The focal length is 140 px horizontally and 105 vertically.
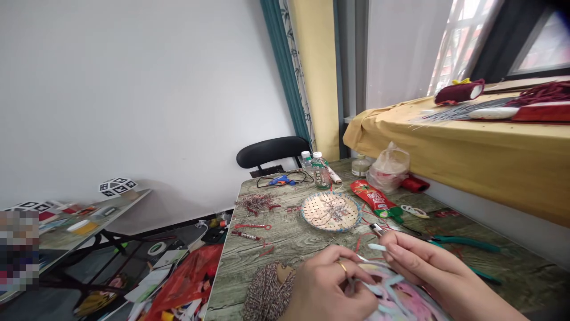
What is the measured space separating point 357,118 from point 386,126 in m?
0.147

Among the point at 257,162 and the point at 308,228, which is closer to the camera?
the point at 308,228

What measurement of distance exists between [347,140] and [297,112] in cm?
33.5

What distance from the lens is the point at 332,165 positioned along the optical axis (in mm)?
797

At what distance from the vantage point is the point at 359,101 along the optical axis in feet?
1.902

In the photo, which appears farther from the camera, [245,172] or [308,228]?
[245,172]

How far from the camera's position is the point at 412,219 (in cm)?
40.9

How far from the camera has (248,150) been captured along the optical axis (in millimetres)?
882

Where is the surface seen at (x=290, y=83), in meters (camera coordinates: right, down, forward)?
(0.027, -0.498, 0.682)

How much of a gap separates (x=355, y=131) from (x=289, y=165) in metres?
0.641

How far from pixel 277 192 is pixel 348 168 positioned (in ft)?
1.307

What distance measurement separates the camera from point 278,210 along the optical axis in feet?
1.768

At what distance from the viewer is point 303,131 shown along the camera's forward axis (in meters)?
0.823

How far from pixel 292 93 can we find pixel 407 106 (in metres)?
0.498

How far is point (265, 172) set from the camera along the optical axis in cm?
112.3

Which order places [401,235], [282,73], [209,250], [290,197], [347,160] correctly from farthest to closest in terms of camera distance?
1. [209,250]
2. [347,160]
3. [282,73]
4. [290,197]
5. [401,235]

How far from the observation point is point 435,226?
38.0 centimetres

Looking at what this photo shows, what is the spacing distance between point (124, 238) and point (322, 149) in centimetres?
203.3

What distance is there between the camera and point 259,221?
1.664ft

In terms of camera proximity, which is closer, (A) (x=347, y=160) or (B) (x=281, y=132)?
(A) (x=347, y=160)

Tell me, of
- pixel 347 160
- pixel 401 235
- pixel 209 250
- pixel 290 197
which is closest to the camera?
pixel 401 235

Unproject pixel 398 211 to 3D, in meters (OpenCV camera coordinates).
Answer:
(0.349, 0.208, 0.433)

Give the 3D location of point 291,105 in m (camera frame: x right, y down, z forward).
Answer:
(0.037, -0.416, 0.790)
